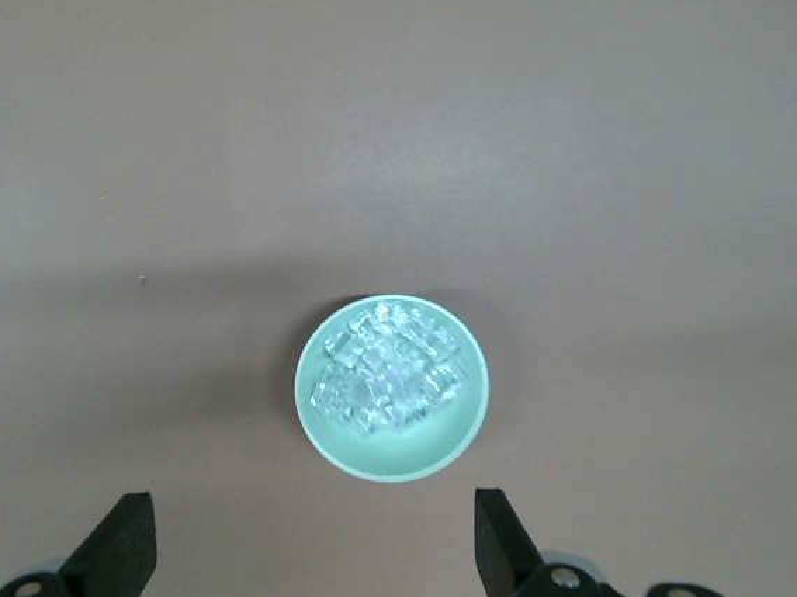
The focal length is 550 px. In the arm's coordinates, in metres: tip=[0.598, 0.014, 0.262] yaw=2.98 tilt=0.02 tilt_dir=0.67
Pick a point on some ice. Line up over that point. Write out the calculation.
Ice: at (392, 371)
Going straight down, the gripper lands at: (336, 345)
Offset right in the image ≈ 0.041 m
Offset up in the image ≈ -0.021 m
Image right, in the arm's axes = (cos(yaw), sin(yaw)) = (cos(2.98), sin(2.98)) = (-0.987, 0.161)
Image up, in the arm's axes = (-sin(yaw), cos(yaw)) = (-0.161, -0.987)
Move = offset right · image right + offset up · image up = 0.041 · (-0.987, 0.161) + (-0.021) · (-0.161, -0.987) = (-0.037, 0.027) m
Target = tip + move = (0.598, 0.014) + (-0.037, 0.027) = (0.561, 0.041) m
Length of the move = √((-0.037)² + 0.027²) = 0.046 m
Lined up before moving (within 0.02 m)? 0.046 ≥ 0.02, so no
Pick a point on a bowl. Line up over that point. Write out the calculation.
Bowl: at (420, 455)
Going straight down, the gripper lands at: (336, 345)
Offset right in the image ≈ 0.060 m
Offset up in the image ≈ -0.081 m
Image right, in the arm's axes = (cos(yaw), sin(yaw)) = (cos(2.98), sin(2.98)) = (-0.987, 0.161)
Image up, in the arm's axes = (-sin(yaw), cos(yaw)) = (-0.161, -0.987)
Move = offset right · image right + offset up · image up = 0.060 · (-0.987, 0.161) + (-0.081) · (-0.161, -0.987) = (-0.046, 0.090) m
Target = tip + move = (0.598, 0.014) + (-0.046, 0.090) = (0.552, 0.104) m
Length of the move = √((-0.046)² + 0.090²) = 0.101 m
Lined up before moving (within 0.02 m)? 0.101 ≥ 0.02, so no
